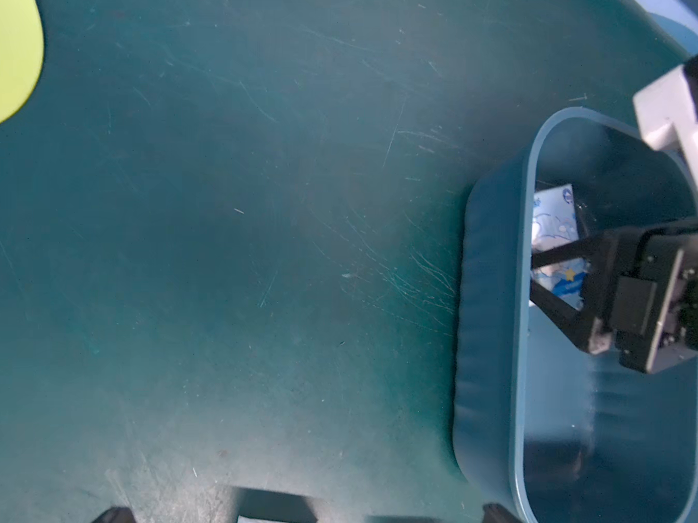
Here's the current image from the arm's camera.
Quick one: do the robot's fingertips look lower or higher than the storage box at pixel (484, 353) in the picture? In the picture, the robot's fingertips appear lower than the storage box at pixel (484, 353).
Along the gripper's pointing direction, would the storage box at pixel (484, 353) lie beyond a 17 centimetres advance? no
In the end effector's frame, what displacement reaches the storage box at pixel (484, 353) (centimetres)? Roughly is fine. Move 11 centimetres right, 3 centimetres down and 12 centimetres forward.
